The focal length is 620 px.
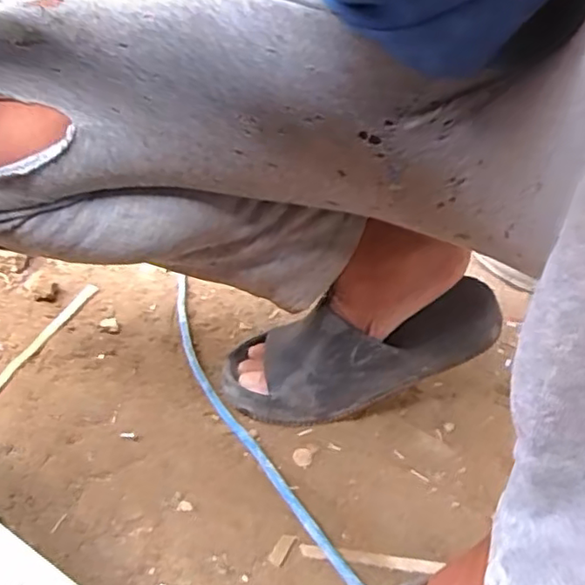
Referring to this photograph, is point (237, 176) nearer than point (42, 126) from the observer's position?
No

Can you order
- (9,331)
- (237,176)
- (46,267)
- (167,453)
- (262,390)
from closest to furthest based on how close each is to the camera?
(237,176), (167,453), (262,390), (9,331), (46,267)

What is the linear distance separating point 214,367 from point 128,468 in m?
0.165

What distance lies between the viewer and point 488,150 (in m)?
0.329

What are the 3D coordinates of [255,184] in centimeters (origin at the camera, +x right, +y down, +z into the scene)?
(-2.5, -7.1, 41.8)

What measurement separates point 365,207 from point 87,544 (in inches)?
11.82

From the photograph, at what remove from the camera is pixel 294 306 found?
54.9 centimetres

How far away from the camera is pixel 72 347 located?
2.013ft

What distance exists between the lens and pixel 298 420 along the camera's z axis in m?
0.560

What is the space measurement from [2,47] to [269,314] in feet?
1.406

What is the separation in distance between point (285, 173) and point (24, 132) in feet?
0.526

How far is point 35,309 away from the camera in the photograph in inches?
26.15

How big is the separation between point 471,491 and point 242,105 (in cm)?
38.1

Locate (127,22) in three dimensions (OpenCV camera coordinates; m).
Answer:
(-0.101, -0.164, 0.381)

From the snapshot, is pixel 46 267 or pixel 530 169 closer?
pixel 530 169

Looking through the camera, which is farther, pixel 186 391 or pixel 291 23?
pixel 186 391

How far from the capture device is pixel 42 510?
0.432 meters

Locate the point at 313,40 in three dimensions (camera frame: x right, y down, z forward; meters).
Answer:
(0.011, -0.146, 0.374)

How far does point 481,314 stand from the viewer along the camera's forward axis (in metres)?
0.576

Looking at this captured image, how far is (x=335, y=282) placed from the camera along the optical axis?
533 millimetres

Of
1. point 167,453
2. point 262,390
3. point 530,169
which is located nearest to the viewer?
point 530,169

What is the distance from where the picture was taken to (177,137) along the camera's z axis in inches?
14.92

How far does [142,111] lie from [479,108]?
19.0cm
